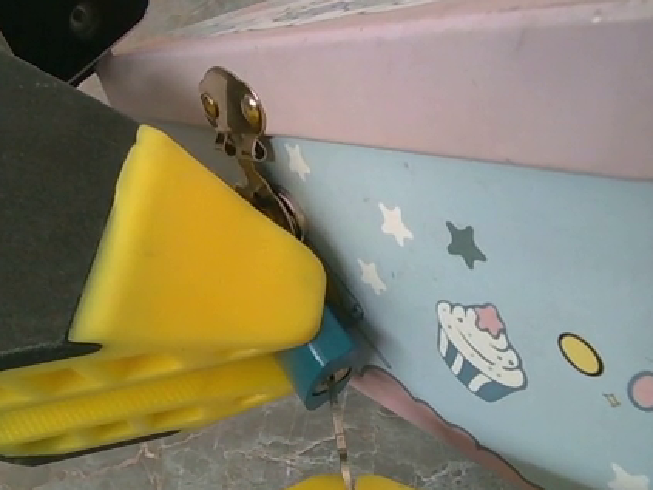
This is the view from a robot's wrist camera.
[request] Looking at this photo, what's the depth of the spot at (34,343) (meters)? Digits only.
[reply] 0.078
[request] Would you say the spot at (286,445) or the spot at (595,447) is farther from the camera?
[reply] spot at (286,445)
[request] What is the Euclidean distance between the spot at (513,300) and the spot at (320,224) (meters)? Digits only.
[reply] 0.041
[request] What's the spatial distance between the spot at (286,445) and the spot at (34,343) (meters)? Digits only.
[reply] 0.154
[request] What's the straight distance from the spot at (595,447) over to the spot at (521,246) (meters)? Digits only.
[reply] 0.030
